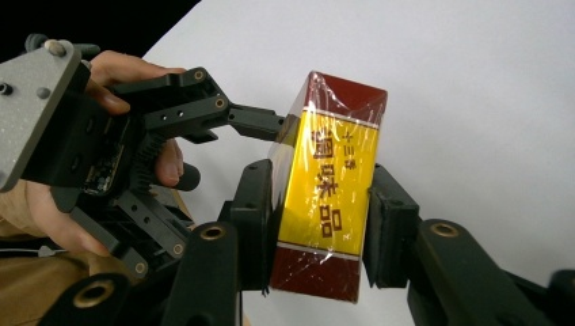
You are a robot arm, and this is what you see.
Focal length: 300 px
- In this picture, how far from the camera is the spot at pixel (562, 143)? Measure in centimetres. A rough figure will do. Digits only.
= 21
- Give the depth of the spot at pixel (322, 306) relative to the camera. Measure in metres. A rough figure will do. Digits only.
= 0.23
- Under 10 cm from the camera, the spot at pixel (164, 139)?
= no
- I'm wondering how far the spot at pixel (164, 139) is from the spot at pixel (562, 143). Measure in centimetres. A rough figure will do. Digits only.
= 27
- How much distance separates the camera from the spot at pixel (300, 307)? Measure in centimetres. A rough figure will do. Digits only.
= 24
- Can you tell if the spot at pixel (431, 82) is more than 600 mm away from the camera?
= no
